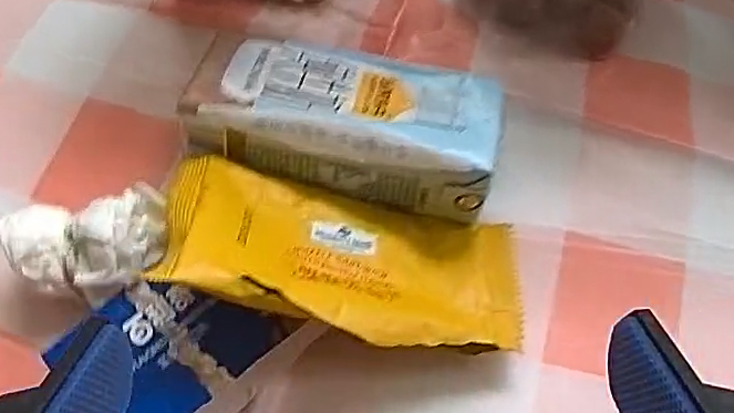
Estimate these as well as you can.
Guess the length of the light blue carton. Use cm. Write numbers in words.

twelve centimetres

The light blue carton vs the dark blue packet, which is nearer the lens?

the dark blue packet

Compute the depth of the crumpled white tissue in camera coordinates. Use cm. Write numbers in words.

twenty-two centimetres

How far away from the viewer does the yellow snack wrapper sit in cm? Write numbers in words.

twenty-three centimetres

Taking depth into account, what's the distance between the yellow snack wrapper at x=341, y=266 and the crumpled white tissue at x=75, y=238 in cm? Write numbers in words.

nine centimetres

